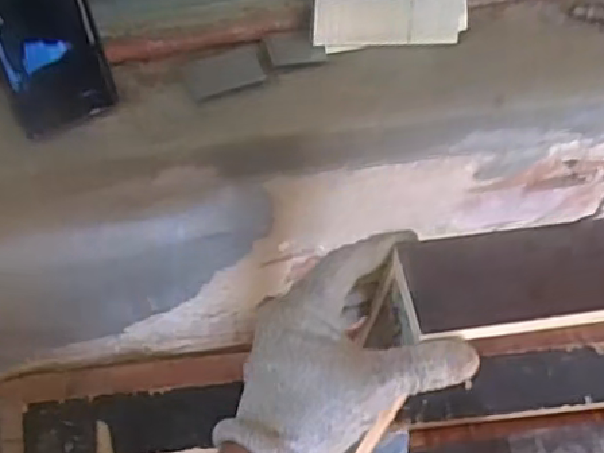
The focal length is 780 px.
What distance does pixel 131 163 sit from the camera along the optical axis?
585 millimetres

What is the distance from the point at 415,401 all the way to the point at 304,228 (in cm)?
26.1

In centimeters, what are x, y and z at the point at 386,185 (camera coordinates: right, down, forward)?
(6.8, -3.2, 67.4)

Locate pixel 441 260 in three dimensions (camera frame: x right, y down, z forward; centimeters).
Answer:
(7.9, 2.1, 46.4)

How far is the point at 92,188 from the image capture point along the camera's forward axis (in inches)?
23.23

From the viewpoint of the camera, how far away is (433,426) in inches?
32.56

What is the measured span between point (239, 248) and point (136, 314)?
0.428 feet

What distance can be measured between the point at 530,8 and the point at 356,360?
0.396 metres

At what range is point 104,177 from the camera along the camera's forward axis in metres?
0.586

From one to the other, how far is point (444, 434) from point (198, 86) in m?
0.459

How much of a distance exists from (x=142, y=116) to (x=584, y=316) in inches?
13.00

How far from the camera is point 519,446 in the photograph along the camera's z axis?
82.3 centimetres

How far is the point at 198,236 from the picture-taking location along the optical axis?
66.9cm

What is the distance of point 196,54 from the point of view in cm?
62.6

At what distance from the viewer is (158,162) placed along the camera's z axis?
0.590 m

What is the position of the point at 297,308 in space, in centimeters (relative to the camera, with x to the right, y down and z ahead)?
(-0.3, 4.6, 43.3)

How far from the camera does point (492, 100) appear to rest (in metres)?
0.675
